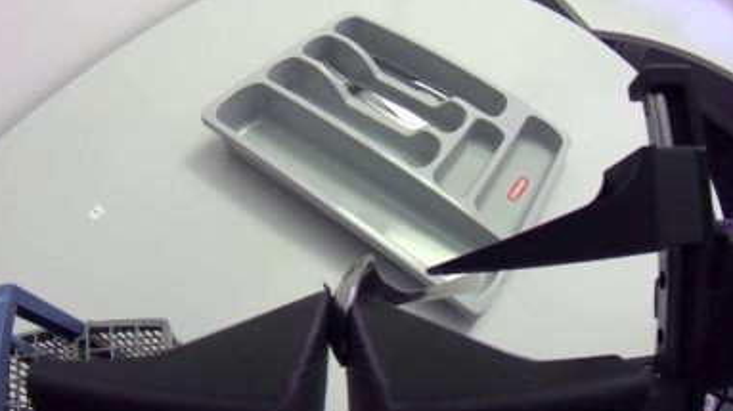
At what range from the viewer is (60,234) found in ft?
1.331

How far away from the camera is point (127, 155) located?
0.477 m

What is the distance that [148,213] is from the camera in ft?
1.425

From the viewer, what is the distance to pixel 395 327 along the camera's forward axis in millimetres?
73

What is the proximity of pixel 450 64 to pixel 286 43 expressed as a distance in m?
0.255

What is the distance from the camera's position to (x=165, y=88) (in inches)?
21.57

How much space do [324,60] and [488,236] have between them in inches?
12.84

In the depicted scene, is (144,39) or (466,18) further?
(466,18)

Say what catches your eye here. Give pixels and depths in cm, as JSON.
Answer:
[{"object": "drawer organizer", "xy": [249, 151], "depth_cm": 42.4}]

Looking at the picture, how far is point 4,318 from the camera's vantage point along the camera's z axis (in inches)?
6.10

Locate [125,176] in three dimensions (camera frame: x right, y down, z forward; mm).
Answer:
(-286, -32, 460)

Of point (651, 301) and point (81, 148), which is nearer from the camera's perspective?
point (651, 301)

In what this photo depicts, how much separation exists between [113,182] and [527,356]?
491mm

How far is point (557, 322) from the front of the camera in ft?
1.327

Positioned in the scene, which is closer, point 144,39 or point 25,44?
point 25,44

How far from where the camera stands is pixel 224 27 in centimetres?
63.8

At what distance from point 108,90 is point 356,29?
14.91 inches

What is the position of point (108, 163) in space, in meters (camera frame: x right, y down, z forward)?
(-0.319, -0.050, 0.468)
